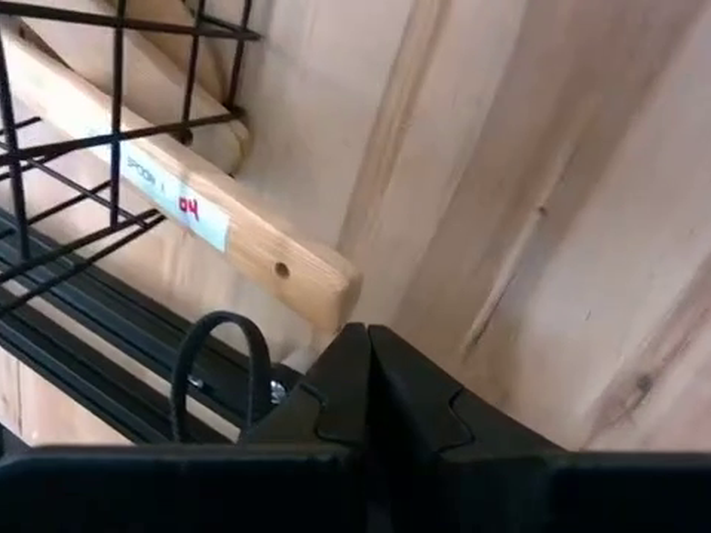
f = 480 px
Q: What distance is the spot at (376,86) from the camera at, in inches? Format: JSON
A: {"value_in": 6.1}
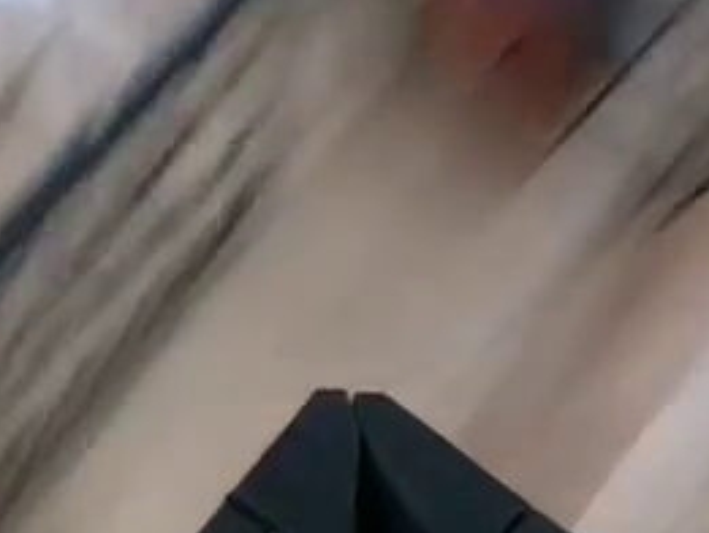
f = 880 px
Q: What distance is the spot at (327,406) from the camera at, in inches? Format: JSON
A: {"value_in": 3.9}
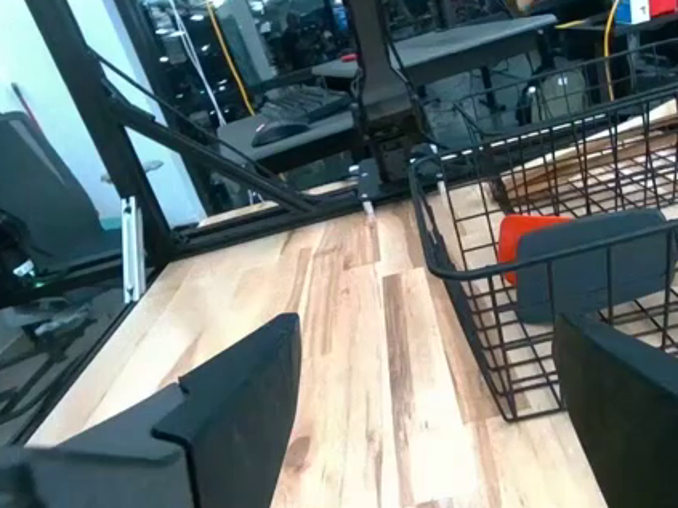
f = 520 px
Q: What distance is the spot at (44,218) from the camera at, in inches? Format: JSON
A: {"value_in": 89.2}
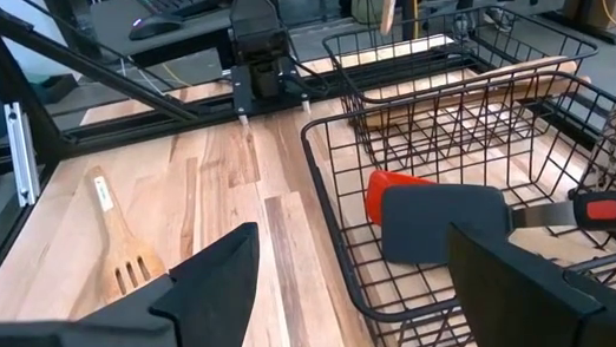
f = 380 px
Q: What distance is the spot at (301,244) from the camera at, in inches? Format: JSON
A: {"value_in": 16.5}
